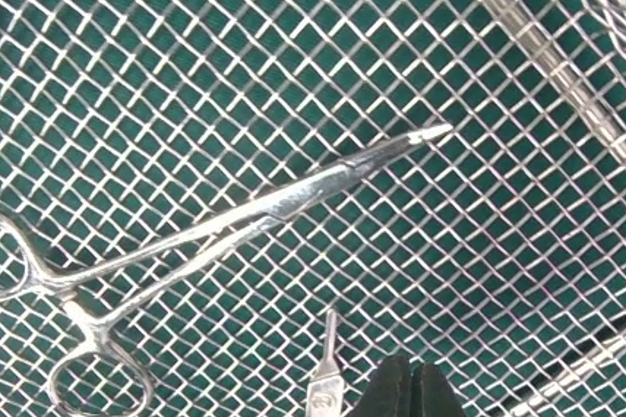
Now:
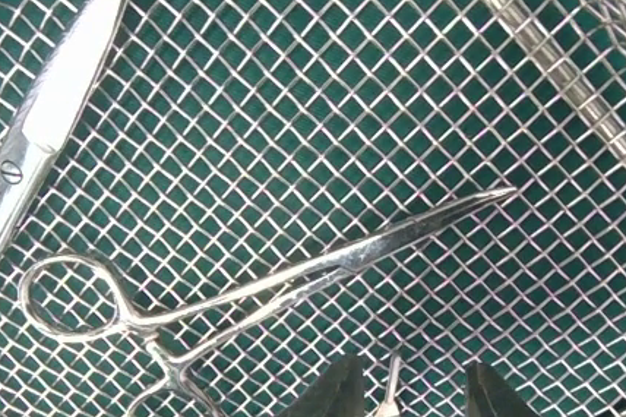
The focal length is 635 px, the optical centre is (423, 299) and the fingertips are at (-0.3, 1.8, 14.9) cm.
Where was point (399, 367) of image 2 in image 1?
[337, 323]
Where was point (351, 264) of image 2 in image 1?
[279, 211]
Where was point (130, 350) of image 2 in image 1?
[48, 312]
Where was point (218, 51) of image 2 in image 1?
out of view
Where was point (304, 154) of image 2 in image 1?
[222, 91]
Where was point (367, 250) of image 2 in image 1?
[296, 197]
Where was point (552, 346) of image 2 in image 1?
[496, 296]
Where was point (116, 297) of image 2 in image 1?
[26, 254]
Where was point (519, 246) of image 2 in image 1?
[457, 192]
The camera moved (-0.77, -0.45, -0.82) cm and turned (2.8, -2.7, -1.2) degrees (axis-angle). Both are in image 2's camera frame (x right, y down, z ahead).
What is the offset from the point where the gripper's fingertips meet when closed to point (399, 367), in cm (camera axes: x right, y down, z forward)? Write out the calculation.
Same point in image 1: (337, 323)
Lens distortion: small
Without the rotation = (337, 323) rotated by (-2.8, 2.7, 1.2) degrees = (366, 352)
Disparity in x = 366 - 399 = -33 px
Pixels from centre = 366 - 423 = -57 px
Depth = (focal length * move right - pixels from centre * move ahead) / disparity = (635 * (-0.77) - (-57) * (-0.82)) / (-33) = (-488.95 - 46.74) / (-33) = -535.69 / (-33) = 16.2 cm
Right of the camera = (x - centre x) * depth / focal length = (399 - 423) * 16.2 / 635 = -0.6 cm
Down from the camera = (y - centre y) * depth / focal length = (367 - 299) * 16.2 / 635 = 1.7 cm
Offset = (right, down, depth) - fingertips = (-0.6, 1.7, 16.2) - (-0.3, 1.8, 14.9) = (-0.3, -0.1, 1.3) cm
Between the fingers? maybe
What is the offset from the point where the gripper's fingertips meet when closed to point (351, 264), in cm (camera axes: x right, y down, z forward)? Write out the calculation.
Same point in image 1: (279, 211)
Lens distortion: small
Without the rotation = (279, 211) rotated by (-2.8, 2.7, 1.2) degrees = (312, 240)
Disparity in x = 312 - 351 = -39 px
Pixels from centre = 312 - 423 = -111 px
Depth = (focal length * move right - pixels from centre * move ahead) / disparity = (635 * (-0.77) - (-111) * (-0.82)) / (-39) = (-488.95 - 91.02) / (-39) = -579.97 / (-39) = 14.9 cm
Right of the camera = (x - centre x) * depth / focal length = (351 - 423) * 14.9 / 635 = -1.7 cm
Down from the camera = (y - centre y) * depth / focal length = (264 - 299) * 14.9 / 635 = -0.8 cm
Offset = (right, down, depth) - fingertips = (-1.7, -0.8, 14.9) - (-0.3, 1.8, 14.9) = (-1.4, -2.6, 0.0) cm
Between the fingers? no
